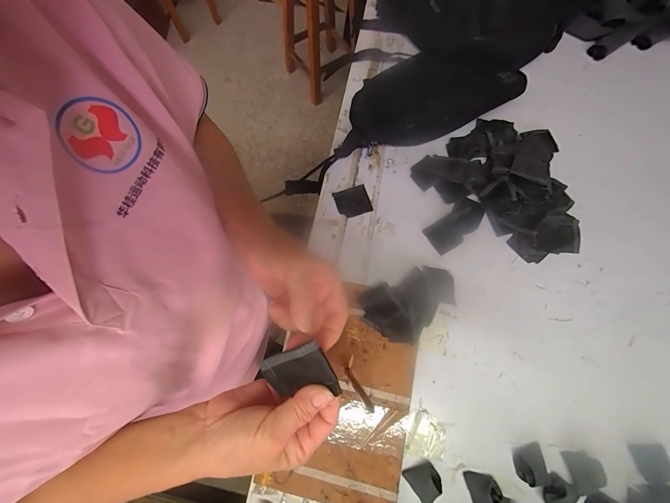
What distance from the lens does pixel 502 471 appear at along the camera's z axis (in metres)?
0.370

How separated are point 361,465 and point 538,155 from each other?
530 mm

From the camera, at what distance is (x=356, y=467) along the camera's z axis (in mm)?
364

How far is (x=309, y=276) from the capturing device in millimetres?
233

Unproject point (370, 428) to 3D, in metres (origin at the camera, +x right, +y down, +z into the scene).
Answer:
(0.045, 0.226, 0.371)

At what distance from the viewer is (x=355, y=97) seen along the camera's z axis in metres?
0.504

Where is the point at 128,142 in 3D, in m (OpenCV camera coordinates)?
(-0.146, -0.077, 0.206)

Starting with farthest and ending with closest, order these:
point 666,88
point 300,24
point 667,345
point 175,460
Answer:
point 300,24, point 666,88, point 667,345, point 175,460

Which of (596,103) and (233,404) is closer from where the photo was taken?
(233,404)

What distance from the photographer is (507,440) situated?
38.0 cm

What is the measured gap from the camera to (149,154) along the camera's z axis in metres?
0.217

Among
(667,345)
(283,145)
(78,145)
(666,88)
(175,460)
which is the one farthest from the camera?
(283,145)

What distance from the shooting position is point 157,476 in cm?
22.0

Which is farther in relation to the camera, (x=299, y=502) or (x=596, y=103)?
(x=596, y=103)

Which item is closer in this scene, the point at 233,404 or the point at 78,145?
the point at 78,145

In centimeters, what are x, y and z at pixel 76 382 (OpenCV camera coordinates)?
(-16.8, 8.5, 18.9)

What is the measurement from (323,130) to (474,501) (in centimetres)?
147.4

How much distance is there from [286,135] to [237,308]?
1299mm

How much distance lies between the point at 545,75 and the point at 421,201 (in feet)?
1.226

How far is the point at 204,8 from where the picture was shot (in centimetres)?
177.0

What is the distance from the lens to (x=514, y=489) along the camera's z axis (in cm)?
36.5

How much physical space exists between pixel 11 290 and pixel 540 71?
2.594 feet

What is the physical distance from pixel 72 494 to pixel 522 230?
1.904ft
